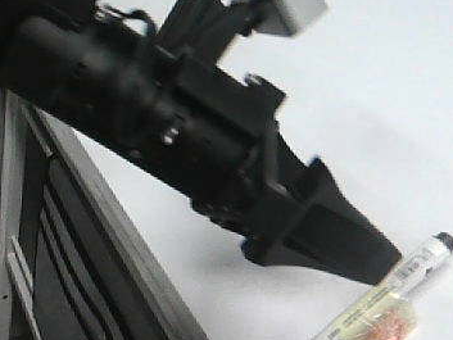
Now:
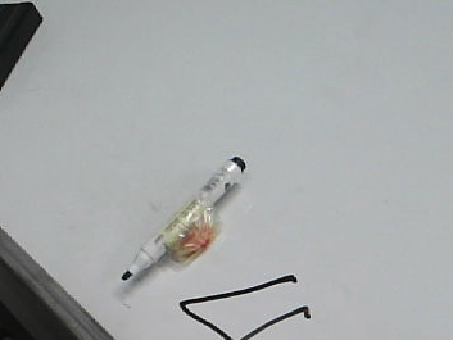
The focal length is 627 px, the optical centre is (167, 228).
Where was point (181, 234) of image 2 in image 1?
[363, 330]
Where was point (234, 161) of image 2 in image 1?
[440, 238]
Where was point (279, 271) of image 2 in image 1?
out of view
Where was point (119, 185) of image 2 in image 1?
hidden
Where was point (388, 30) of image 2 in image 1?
out of view
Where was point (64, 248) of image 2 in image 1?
[228, 311]
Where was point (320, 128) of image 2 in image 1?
out of view
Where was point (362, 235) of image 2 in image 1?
out of view
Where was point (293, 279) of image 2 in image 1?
out of view
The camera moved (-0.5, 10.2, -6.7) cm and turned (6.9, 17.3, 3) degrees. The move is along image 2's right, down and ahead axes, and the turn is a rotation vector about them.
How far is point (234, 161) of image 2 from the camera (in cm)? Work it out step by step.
In image 1: (440, 238)
Lens distortion: small
Without the rotation = (440, 238) rotated by (-6.9, -17.3, -3) degrees = (239, 302)
Parallax in y = 302 - 161 = 141 px
Pixels from centre = 302 - 228 = 74 px
Depth = (focal length × move down - pixels from centre × move ahead) / parallax = (627 × 10.2 - 74 × (-6.7)) / 141 = (6395.4 - (-495.8)) / 141 = 6891.2 / 141 = 48.9 cm
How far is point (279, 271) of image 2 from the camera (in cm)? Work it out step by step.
In image 1: out of view, so can't triangulate
Depth ≈ 44.3 cm
